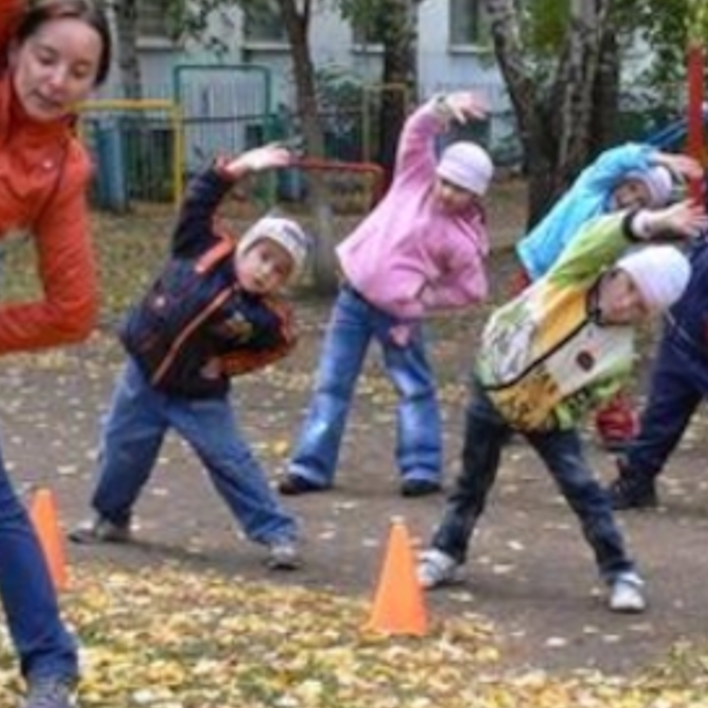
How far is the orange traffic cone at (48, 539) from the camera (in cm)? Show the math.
Edges: (38, 487), (66, 590)
True size ≈ 37.0 cm
Apparent size = √((66 - 38)² + (590 - 487)²) = 107 px
Focal length ≈ 2210 px
Distance = focal length × true size / apparent size = 2210 × 37.0 / 107 = 764.2 cm
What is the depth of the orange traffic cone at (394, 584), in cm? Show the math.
Edges: (403, 520), (383, 636)
True size ≈ 36.4 cm
Apparent size = √((403 - 383)² + (636 - 520)²) = 118 px
Distance = focal length × true size / apparent size = 2210 × 36.4 / 118 = 681.7 cm
